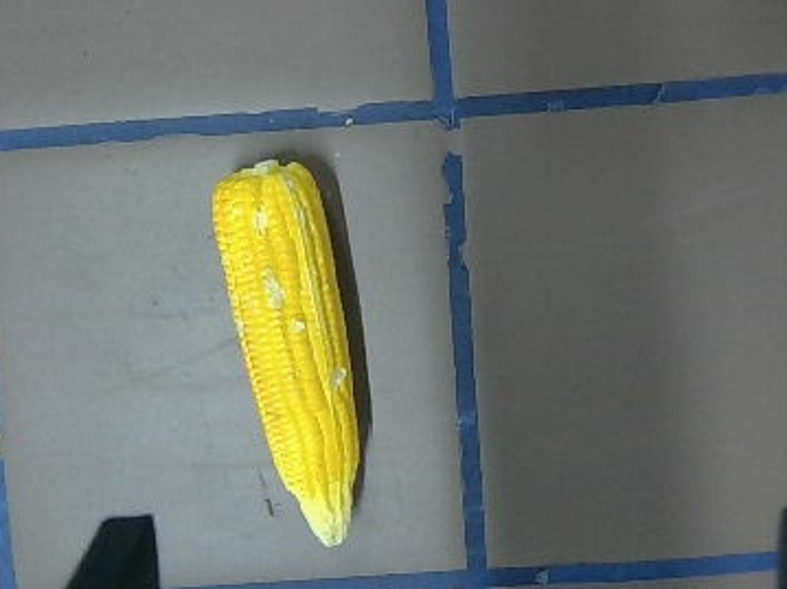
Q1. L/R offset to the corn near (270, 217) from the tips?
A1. 6.4 cm to the left.

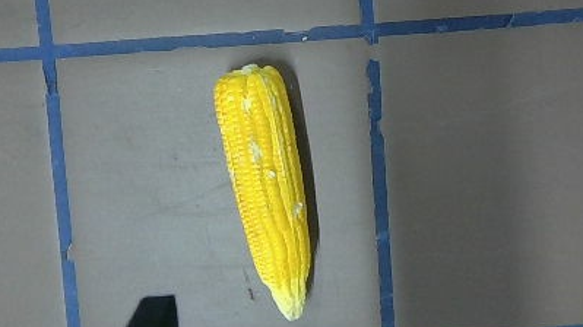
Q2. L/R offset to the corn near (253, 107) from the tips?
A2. 6.4 cm to the left.

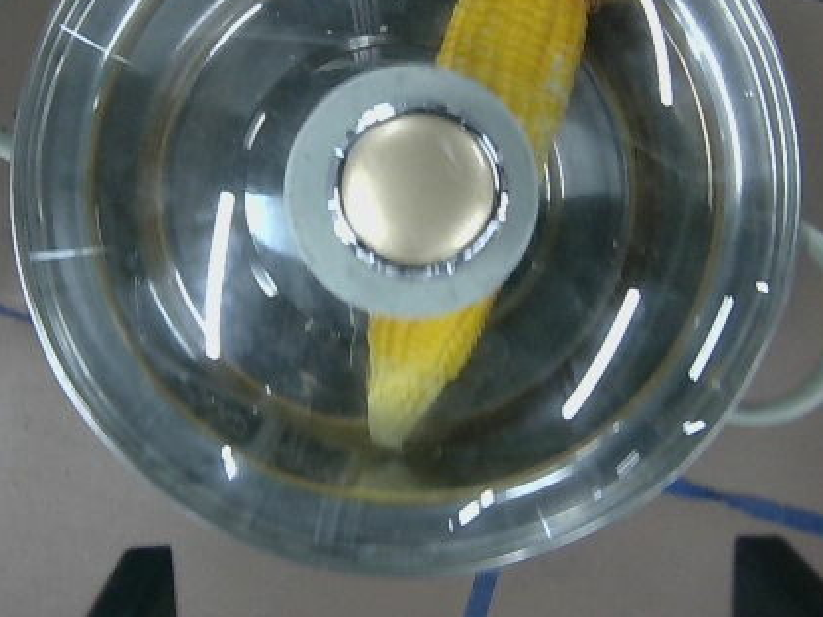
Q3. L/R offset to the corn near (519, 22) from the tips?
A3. 3.7 cm to the right.

